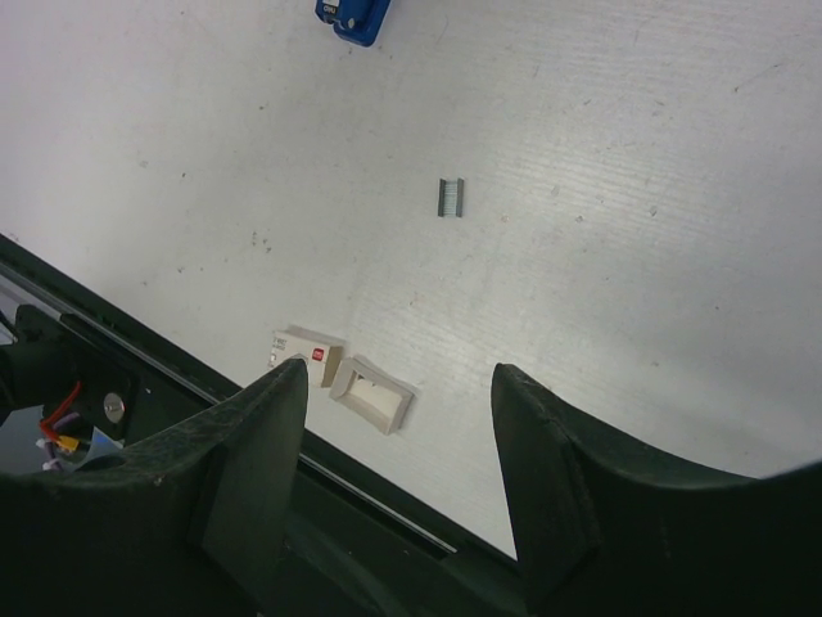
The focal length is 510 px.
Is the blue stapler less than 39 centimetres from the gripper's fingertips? Yes
